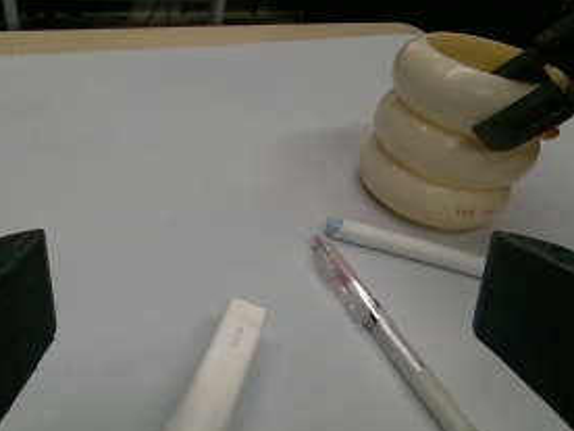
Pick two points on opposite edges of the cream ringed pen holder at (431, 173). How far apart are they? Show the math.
Actual size: about 12.8 cm
Edges: (426, 224), (487, 40)
Apparent size = sqrt((487 - 426)^2 + (224 - 40)^2) = 194 px
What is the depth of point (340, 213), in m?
0.30
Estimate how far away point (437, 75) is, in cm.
24.5
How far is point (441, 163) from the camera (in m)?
0.26
